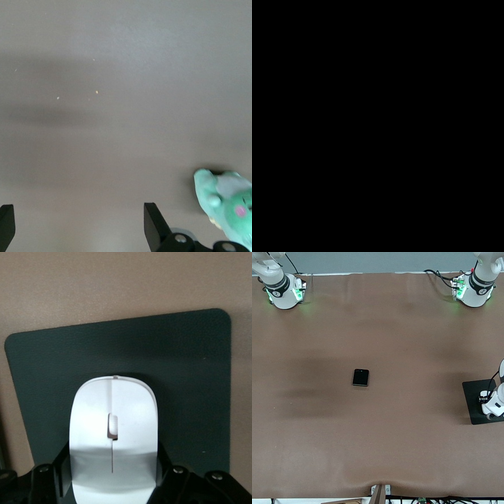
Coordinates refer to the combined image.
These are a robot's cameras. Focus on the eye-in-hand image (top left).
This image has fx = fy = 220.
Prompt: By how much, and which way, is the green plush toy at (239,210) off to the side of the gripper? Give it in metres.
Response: I need to move sideways to line up with the green plush toy at (239,210), and the move is 0.257 m to the right.

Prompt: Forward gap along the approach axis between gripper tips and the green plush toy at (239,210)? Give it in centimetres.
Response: The fingertips would draw even with the green plush toy at (239,210) after a forward move of 18.8 cm.

